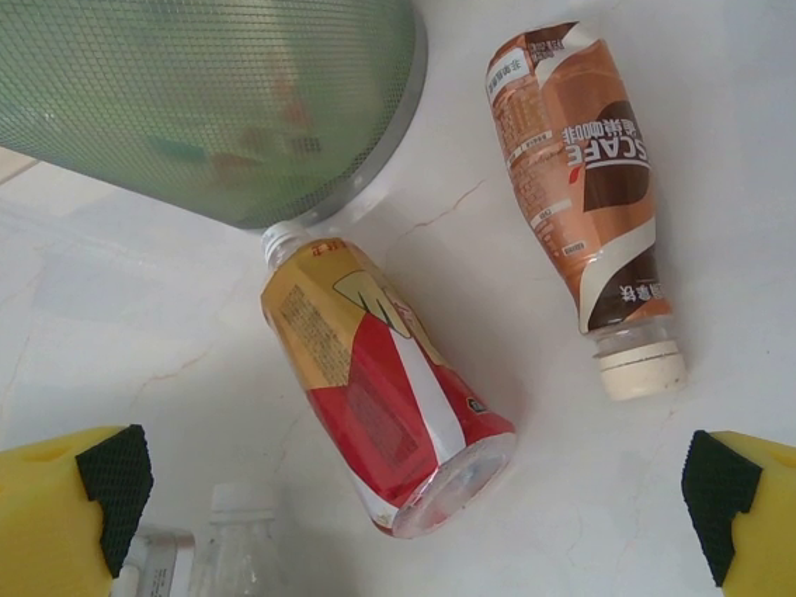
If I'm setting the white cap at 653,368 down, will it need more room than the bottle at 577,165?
no
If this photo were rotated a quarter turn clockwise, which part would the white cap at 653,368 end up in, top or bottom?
bottom
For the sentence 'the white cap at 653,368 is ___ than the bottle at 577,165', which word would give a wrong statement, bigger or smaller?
bigger
